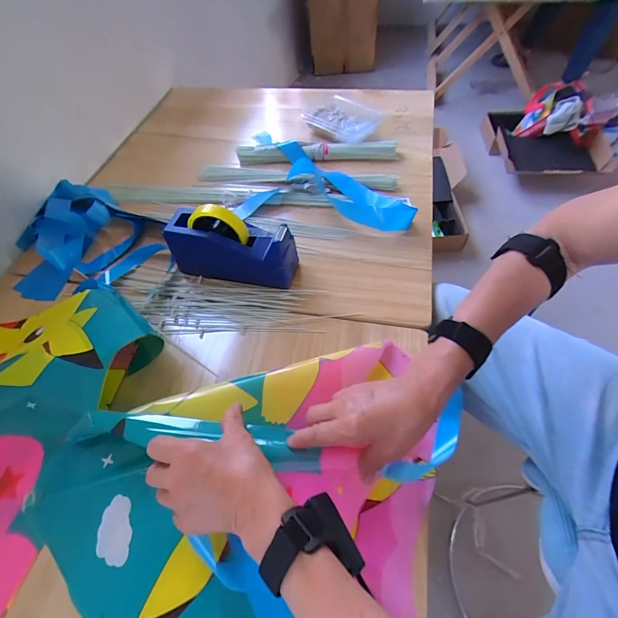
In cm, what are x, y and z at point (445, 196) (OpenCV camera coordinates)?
(50.8, -42.0, 127.8)

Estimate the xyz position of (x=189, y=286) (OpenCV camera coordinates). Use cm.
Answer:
(-20.7, -3.9, 59.5)

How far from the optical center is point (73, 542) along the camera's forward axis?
38.5 cm

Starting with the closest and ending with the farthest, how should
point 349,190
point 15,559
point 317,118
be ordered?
point 15,559 → point 349,190 → point 317,118

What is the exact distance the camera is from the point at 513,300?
0.336 m

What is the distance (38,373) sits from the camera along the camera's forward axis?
43.7 centimetres

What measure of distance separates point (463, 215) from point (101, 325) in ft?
4.100

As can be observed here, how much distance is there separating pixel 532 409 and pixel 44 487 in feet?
2.054

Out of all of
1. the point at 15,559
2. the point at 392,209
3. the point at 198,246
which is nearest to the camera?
the point at 15,559

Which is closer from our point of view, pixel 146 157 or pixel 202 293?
pixel 202 293

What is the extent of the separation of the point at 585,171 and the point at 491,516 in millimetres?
1279

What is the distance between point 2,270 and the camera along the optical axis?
2.158ft

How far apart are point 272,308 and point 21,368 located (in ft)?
1.137

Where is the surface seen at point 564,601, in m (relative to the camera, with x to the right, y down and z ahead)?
(0.269, 0.308, 0.362)

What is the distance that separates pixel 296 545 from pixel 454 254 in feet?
3.813

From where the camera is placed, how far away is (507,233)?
129.9cm

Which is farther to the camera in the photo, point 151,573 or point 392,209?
point 392,209

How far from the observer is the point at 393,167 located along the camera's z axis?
0.734m

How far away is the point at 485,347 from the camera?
0.334m

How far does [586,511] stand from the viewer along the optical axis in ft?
1.261

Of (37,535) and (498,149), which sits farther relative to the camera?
(498,149)

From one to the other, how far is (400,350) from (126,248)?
563mm

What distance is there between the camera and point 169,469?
324 millimetres
